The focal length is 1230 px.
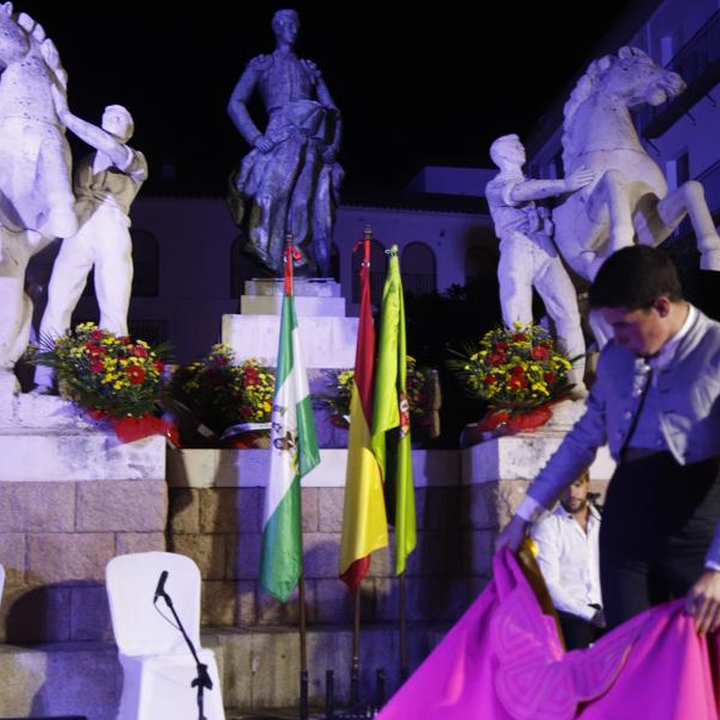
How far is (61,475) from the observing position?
7.96 m

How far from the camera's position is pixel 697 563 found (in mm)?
3277

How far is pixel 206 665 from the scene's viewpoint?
6.35 m

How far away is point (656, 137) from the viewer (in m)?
31.8

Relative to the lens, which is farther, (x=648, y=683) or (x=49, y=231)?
(x=49, y=231)

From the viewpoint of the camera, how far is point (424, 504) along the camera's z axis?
870 centimetres

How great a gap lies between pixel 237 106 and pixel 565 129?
9.52 ft

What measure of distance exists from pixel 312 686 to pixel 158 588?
240cm

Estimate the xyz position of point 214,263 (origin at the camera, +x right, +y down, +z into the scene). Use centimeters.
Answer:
(-471, -313, 4032)

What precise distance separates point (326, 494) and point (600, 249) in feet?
8.74

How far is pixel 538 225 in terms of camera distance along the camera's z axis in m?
9.22

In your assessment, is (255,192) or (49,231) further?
(255,192)

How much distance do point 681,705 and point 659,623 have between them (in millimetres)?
224

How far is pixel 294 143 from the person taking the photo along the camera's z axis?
1053 centimetres

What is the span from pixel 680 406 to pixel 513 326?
5480mm

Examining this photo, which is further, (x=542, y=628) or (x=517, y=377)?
(x=517, y=377)

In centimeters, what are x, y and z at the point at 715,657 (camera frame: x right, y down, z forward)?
(93, 78, 319)

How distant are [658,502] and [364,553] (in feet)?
14.2

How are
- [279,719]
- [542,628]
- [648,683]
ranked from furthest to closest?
1. [279,719]
2. [542,628]
3. [648,683]

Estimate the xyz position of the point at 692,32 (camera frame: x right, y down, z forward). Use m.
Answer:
(8.00, -7.89, 29.59)

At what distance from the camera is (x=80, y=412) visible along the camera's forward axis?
816cm

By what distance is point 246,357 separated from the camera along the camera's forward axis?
977 cm

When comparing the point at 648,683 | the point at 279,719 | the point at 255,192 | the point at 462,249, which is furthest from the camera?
the point at 462,249
